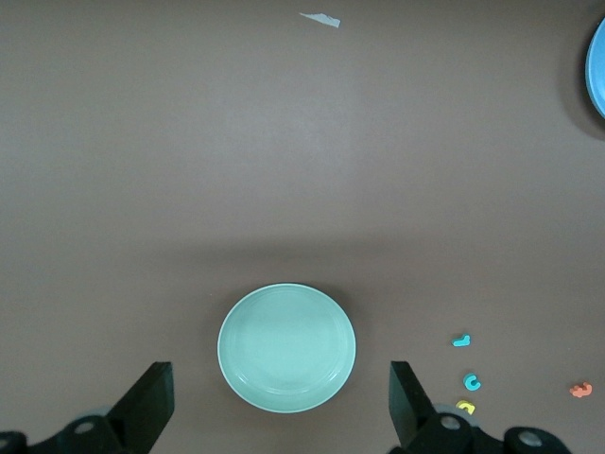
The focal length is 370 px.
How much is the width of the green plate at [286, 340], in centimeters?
19.7 centimeters
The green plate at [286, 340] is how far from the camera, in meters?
0.546 meters
